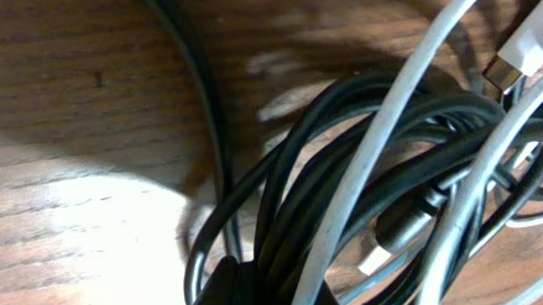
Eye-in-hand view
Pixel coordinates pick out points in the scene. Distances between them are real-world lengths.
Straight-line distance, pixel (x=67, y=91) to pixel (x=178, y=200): 1.5 inches.
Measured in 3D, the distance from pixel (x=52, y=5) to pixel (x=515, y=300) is 9.6 inches.
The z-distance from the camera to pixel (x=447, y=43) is 4.0 inches.
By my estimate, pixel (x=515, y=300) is 8.4 inches from the camera.
